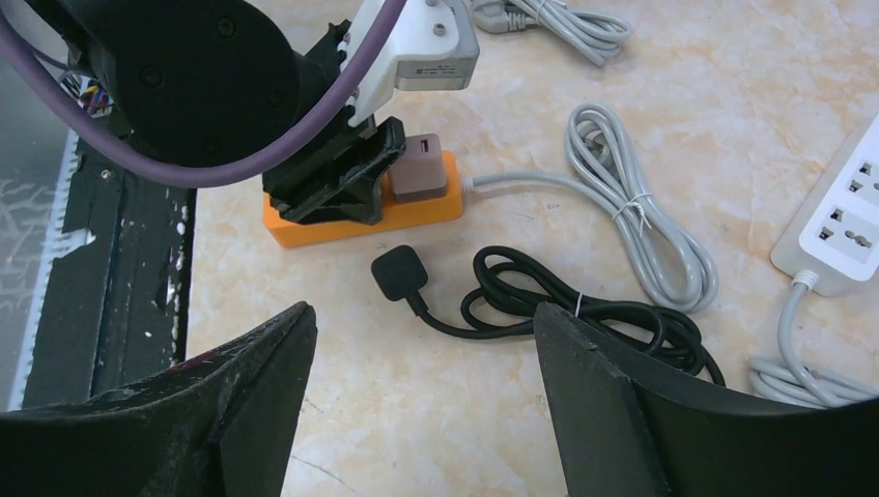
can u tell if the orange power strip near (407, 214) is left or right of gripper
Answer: The orange power strip near (407, 214) is positioned to the gripper's left.
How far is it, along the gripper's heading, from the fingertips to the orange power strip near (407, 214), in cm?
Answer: The orange power strip near (407, 214) lies ahead of the gripper tips, along the gripper axis, by 17.1 cm.
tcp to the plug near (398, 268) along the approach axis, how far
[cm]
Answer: The fingertips would draw even with the plug near (398, 268) after a forward move of 11.9 cm.
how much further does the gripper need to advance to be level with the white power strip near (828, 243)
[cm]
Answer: Along the tool axis, the white power strip near (828, 243) sits beyond the tool tip by 12.1 cm.
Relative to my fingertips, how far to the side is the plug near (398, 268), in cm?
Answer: To line the gripper up with the plug near (398, 268), it needs to move 2.6 cm to the left.
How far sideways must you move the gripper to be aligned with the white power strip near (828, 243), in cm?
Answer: The TCP must translate sideways to align with the white power strip near (828, 243), by 27.3 cm to the right.
